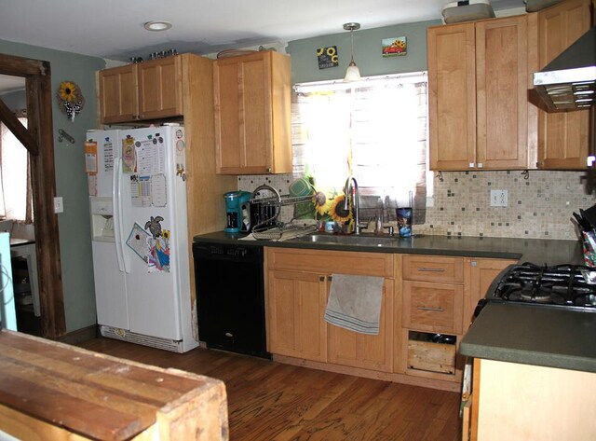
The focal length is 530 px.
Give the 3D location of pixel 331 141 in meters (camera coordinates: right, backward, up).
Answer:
(0.25, -3.96, 0.59)

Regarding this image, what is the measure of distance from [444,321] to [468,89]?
1.38 m

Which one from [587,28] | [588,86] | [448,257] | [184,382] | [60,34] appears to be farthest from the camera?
[60,34]

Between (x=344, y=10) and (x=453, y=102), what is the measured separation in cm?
89

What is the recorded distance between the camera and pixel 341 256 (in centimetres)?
338

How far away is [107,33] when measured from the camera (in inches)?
145

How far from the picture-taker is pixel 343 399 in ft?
10.3

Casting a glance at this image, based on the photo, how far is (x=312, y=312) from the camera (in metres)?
3.53

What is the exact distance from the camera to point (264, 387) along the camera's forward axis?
3.34 metres

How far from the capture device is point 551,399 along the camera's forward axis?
4.90 ft

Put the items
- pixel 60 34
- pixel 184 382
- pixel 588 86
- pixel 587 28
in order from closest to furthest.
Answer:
pixel 184 382 < pixel 588 86 < pixel 587 28 < pixel 60 34

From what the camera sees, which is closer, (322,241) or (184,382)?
(184,382)

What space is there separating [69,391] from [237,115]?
331cm

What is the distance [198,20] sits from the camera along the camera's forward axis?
11.3 feet

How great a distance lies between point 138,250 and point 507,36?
114 inches

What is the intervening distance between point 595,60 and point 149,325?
11.3 ft

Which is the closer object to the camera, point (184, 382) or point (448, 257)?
point (184, 382)

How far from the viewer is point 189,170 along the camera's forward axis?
3926mm

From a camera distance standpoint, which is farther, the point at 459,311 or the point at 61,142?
the point at 61,142

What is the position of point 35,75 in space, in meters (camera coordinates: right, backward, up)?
(-1.97, -3.98, 1.09)

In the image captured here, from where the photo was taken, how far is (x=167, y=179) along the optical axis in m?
3.79

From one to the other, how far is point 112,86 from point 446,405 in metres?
3.43

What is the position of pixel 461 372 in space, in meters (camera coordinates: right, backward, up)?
(0.96, -3.12, -0.89)
